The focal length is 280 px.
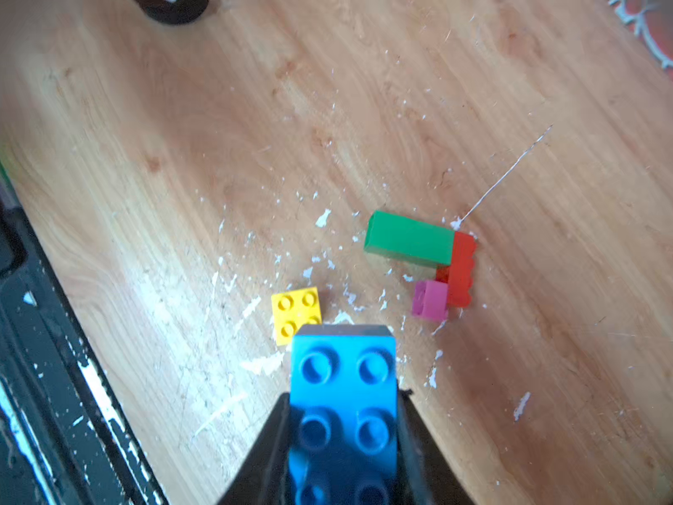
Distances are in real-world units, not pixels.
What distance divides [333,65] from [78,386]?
0.379 meters

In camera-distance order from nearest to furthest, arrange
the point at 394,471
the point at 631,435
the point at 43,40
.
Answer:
the point at 394,471
the point at 631,435
the point at 43,40

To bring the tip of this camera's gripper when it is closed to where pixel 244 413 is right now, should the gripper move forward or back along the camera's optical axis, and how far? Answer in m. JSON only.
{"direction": "forward", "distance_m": 0.154}

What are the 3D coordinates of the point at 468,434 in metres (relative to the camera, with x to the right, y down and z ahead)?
(0.123, 0.158, 0.262)

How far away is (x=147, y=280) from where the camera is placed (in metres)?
0.263

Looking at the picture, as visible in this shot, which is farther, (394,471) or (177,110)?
(177,110)

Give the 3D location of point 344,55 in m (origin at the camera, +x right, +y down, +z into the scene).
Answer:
(0.009, -0.213, 0.325)

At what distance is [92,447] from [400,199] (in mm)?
338

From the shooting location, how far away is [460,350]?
0.275 m

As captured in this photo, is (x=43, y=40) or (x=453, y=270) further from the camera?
(x=43, y=40)

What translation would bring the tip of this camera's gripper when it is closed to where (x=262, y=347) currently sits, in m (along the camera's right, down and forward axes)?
(-0.070, 0.031, 0.165)

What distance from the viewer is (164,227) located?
0.273m

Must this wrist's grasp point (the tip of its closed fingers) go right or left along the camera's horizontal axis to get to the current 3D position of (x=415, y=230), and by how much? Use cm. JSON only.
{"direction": "right", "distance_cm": 7.1}

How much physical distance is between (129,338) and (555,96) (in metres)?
0.525

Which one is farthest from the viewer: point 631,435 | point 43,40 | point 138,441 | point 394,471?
point 43,40

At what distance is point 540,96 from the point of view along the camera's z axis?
0.339 metres

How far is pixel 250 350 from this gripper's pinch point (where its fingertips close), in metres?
0.185

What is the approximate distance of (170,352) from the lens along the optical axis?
0.255m

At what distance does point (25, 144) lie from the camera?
0.277 m

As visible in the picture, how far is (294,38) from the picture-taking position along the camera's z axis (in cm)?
32.3

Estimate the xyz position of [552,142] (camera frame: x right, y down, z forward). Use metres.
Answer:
(0.258, -0.122, 0.328)

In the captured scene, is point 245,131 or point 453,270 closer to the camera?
point 453,270

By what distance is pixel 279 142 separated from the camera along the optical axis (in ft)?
0.979

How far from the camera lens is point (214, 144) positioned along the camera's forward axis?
0.958ft

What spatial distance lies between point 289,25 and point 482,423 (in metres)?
0.444

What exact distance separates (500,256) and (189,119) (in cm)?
35.2

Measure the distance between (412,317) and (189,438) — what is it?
8.62 inches
